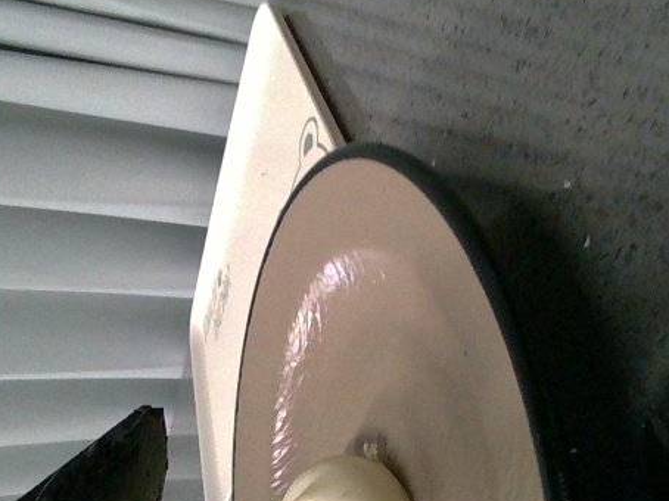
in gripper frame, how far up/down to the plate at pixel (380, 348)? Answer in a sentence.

Shift 5.0 cm down.

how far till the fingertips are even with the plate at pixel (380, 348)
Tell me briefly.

Around 9.3 cm forward.

